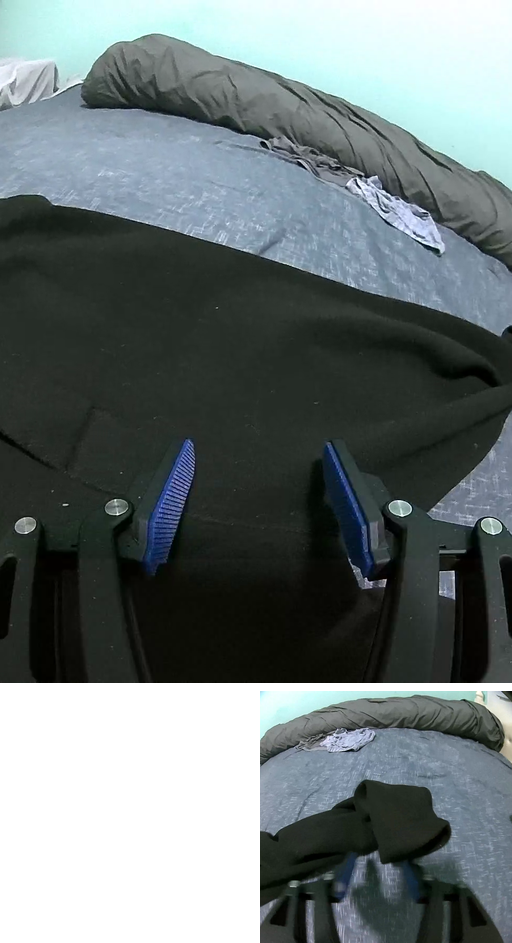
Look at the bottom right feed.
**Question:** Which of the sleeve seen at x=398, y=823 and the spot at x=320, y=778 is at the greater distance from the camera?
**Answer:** the spot at x=320, y=778

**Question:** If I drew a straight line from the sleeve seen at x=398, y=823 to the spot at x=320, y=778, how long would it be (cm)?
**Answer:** 24.2 cm

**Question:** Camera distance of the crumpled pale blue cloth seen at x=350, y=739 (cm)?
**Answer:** 36.2 cm

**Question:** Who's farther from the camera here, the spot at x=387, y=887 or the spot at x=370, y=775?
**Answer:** the spot at x=370, y=775

